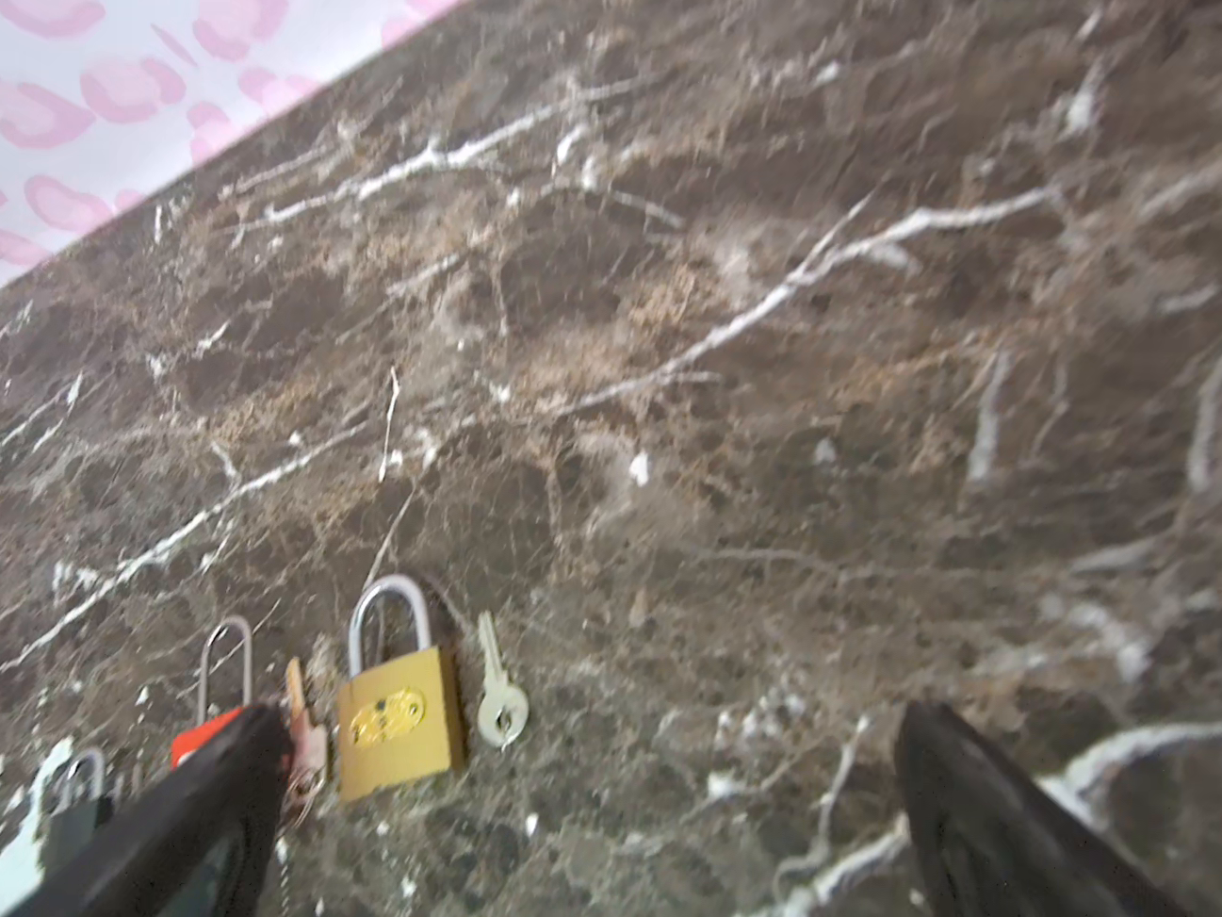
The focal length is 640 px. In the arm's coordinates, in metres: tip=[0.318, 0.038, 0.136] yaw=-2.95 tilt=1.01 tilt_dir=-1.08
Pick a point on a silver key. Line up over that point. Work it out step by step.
Silver key: at (507, 702)
Where the gripper would land: (754, 732)
Offset right in the image: about -0.089 m
Offset up in the image: about 0.009 m
Image right, in the arm's axes = (cos(yaw), sin(yaw)) = (cos(-2.95), sin(-2.95)) = (-0.982, -0.190)
Image up, in the arm's axes = (-sin(yaw), cos(yaw)) = (0.190, -0.982)
Move = offset right * image right + offset up * image up = -0.089 * (-0.982, -0.190) + 0.009 * (0.190, -0.982) = (0.089, 0.008) m
Goal = tip + move = (0.318, 0.038) + (0.089, 0.008) = (0.407, 0.046) m
Length of the move = sqrt(0.089^2 + 0.008^2) = 0.089 m
Already lined up (within 0.02 m)? 0.089 >= 0.02, so no
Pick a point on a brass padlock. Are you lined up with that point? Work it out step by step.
Brass padlock: at (399, 698)
Where the gripper would land: (754, 732)
Offset right in the image: about -0.126 m
Offset up in the image: about 0.011 m
Image right, in the arm's axes = (cos(yaw), sin(yaw)) = (cos(-2.95), sin(-2.95)) = (-0.982, -0.190)
Image up, in the arm's axes = (-sin(yaw), cos(yaw)) = (0.190, -0.982)
Move = offset right * image right + offset up * image up = -0.126 * (-0.982, -0.190) + 0.011 * (0.190, -0.982) = (0.126, 0.013) m
Goal = tip + move = (0.318, 0.038) + (0.126, 0.013) = (0.444, 0.051) m
Length of the move = sqrt(0.126^2 + 0.013^2) = 0.127 m
Lined up (within 0.02 m)? 0.127 >= 0.02, so no
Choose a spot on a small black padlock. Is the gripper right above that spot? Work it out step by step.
Small black padlock: at (79, 809)
Where the gripper would land: (754, 732)
Offset right in the image: about -0.302 m
Offset up in the image: about -0.028 m
Image right, in the arm's axes = (cos(yaw), sin(yaw)) = (cos(-2.95), sin(-2.95)) = (-0.982, -0.190)
Image up, in the arm's axes = (-sin(yaw), cos(yaw)) = (0.190, -0.982)
Move = offset right * image right + offset up * image up = -0.302 * (-0.982, -0.190) + (-0.028) * (0.190, -0.982) = (0.291, 0.085) m
Goal = tip + move = (0.318, 0.038) + (0.291, 0.085) = (0.609, 0.123) m
Length of the move = sqrt(0.291^2 + 0.085^2) = 0.303 m
Lined up (within 0.02 m)? 0.303 >= 0.02, so no
